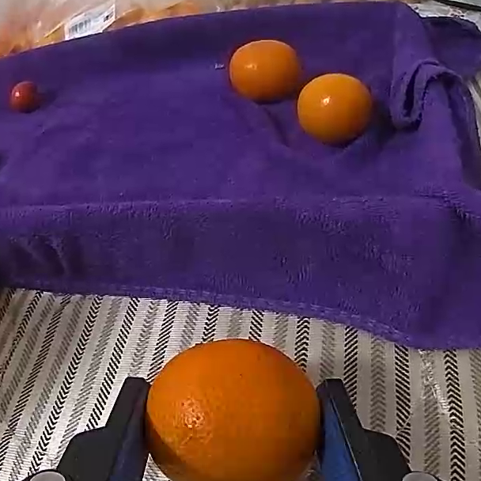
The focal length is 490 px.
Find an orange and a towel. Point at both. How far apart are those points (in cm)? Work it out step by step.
Orange: at (230, 408), depth ≈ 9.7 cm
Towel: at (146, 180), depth ≈ 22.7 cm
Difference across the image ≈ 8.0 cm
Depth difference = 22.7 − 9.7 = 13.0 cm
Total distance = √(difference across the image² + depth difference²) = √(8.0² + 13.0²) = 15.3 cm
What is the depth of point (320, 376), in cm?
14.5
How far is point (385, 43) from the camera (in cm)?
25.2
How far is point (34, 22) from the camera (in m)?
0.40
